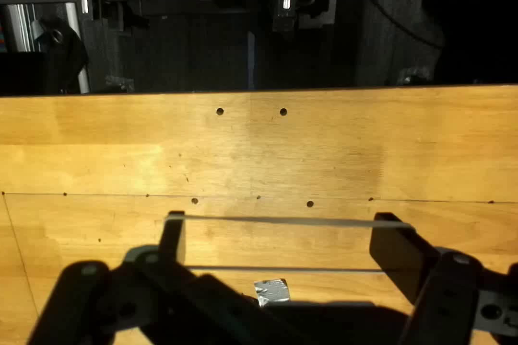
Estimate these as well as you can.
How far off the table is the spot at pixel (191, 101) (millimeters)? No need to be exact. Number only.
0
